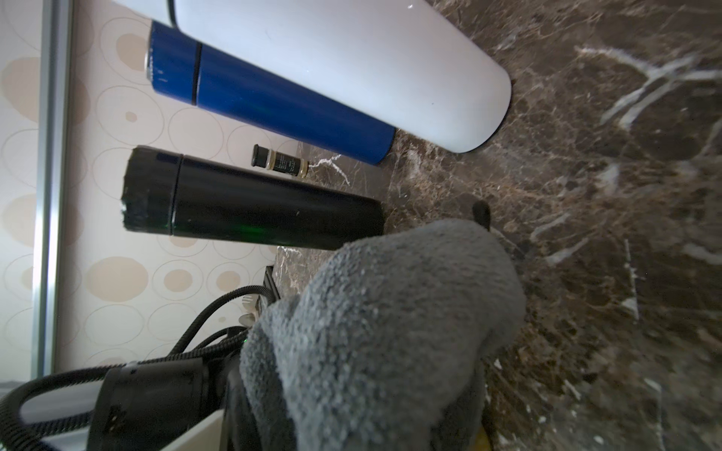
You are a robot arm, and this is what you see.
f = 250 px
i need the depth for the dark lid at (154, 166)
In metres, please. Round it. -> About 0.18 m
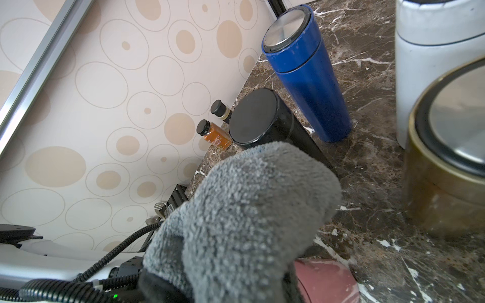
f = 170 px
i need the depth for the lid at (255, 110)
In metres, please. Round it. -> About 0.17 m
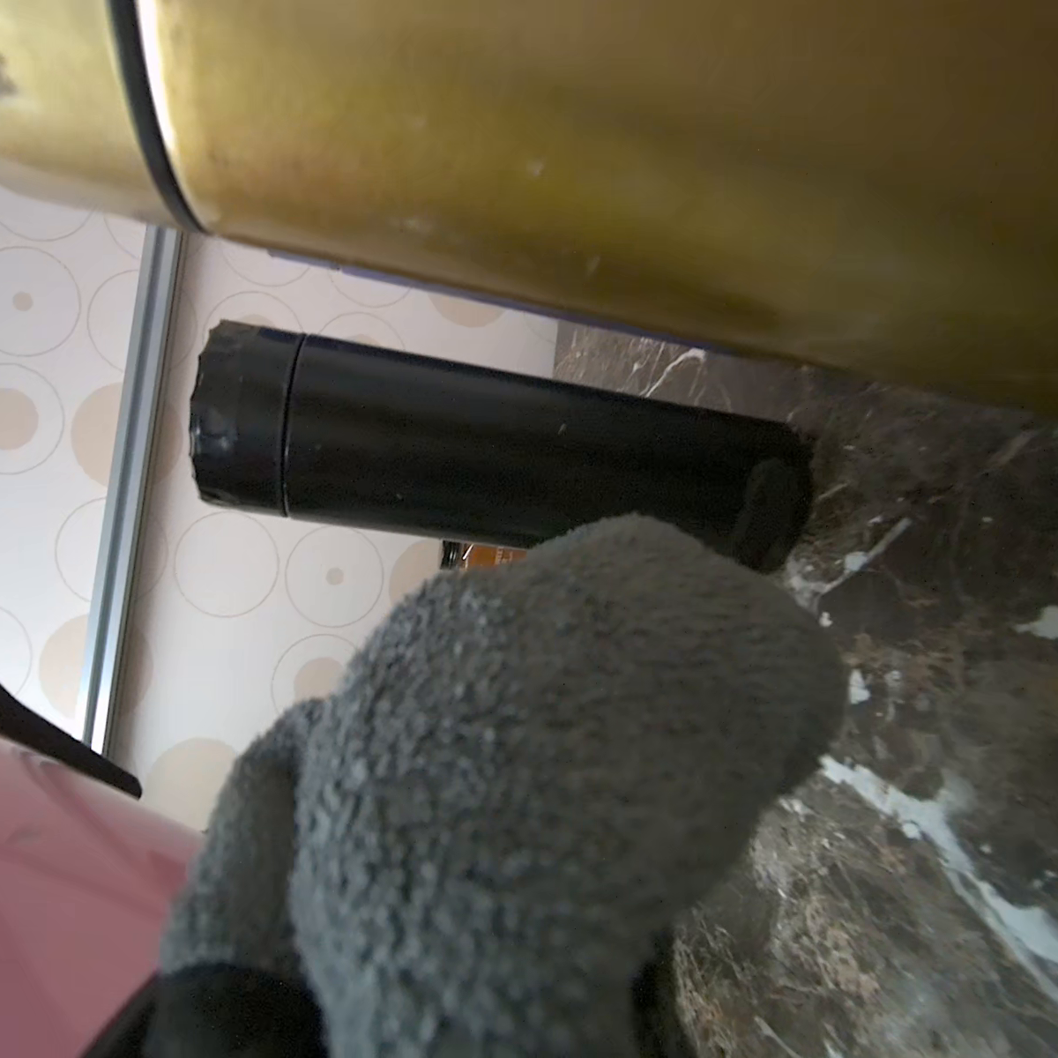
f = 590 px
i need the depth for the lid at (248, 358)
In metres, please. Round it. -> About 0.19 m
